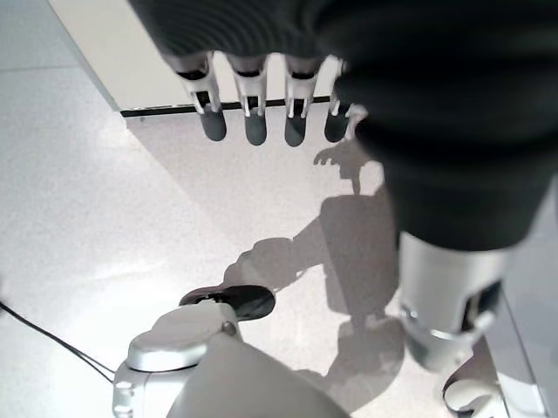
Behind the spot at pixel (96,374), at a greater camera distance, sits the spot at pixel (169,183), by 11.2 cm.
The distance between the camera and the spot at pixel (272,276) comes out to 59.9 cm.
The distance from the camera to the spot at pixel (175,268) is 57.4 cm.
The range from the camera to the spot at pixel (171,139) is 64.4 cm.
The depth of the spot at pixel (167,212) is 60.2 cm.
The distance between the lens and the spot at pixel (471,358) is 59.8 cm.
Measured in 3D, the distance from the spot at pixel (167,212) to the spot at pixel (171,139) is 18.4 cm.
